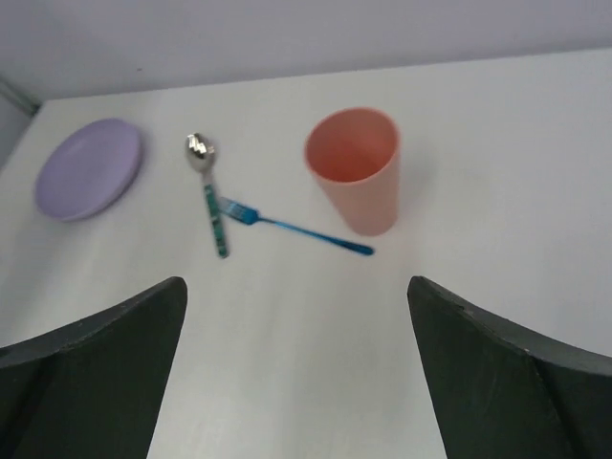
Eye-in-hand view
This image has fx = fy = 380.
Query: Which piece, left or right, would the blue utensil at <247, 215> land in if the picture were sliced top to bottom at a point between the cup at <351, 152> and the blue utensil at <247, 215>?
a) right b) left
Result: b)
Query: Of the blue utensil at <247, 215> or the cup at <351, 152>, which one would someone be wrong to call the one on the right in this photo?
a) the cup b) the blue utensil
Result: b)
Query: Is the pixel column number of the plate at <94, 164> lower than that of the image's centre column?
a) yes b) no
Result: a)
